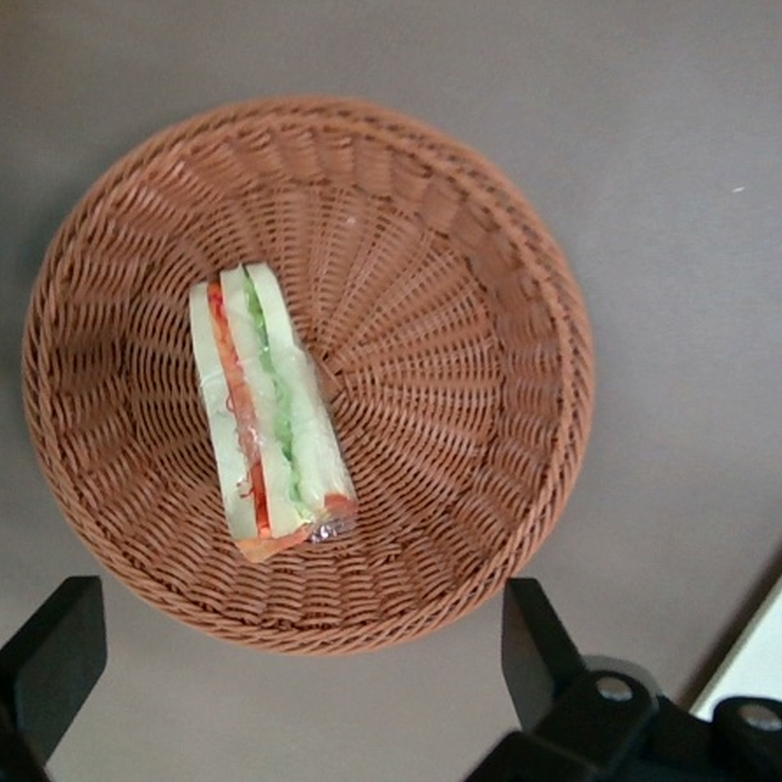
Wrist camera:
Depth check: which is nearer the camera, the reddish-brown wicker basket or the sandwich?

the sandwich

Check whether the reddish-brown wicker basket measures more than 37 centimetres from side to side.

no

